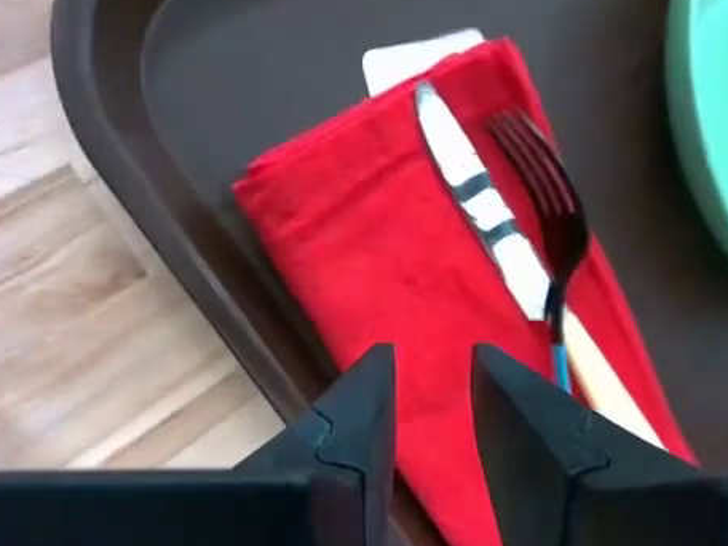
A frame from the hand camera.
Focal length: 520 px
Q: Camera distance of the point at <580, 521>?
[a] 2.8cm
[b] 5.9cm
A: b
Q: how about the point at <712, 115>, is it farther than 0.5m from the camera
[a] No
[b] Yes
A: a
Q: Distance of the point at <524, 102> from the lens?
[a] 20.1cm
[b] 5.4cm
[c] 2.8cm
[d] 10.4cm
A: a
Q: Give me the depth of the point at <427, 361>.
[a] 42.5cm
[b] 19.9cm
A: b
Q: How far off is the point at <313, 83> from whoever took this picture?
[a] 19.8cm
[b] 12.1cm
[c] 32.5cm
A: a
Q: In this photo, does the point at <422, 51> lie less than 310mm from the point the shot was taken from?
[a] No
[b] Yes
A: b
